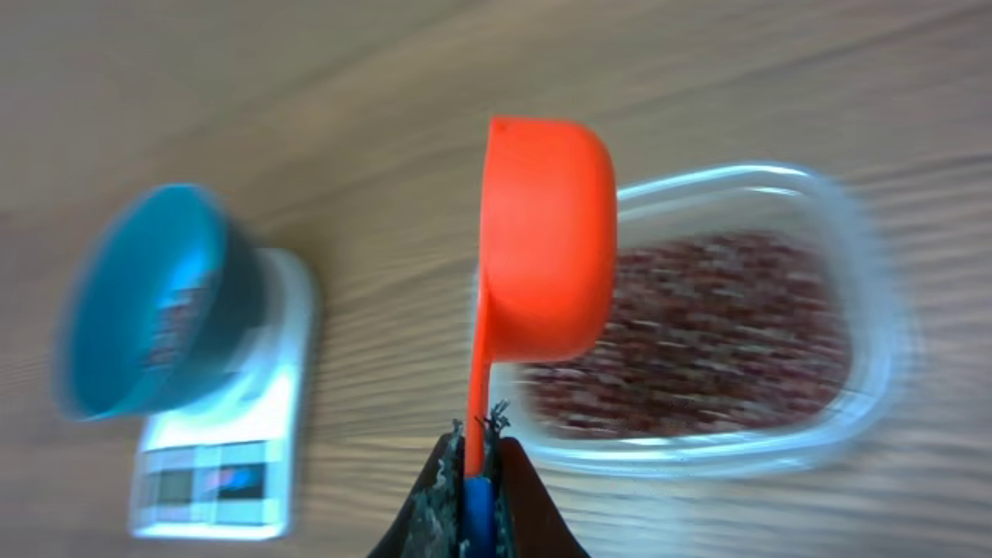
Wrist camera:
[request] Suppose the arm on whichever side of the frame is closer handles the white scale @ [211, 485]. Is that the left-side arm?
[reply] yes
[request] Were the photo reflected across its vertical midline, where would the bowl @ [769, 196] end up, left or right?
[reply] left
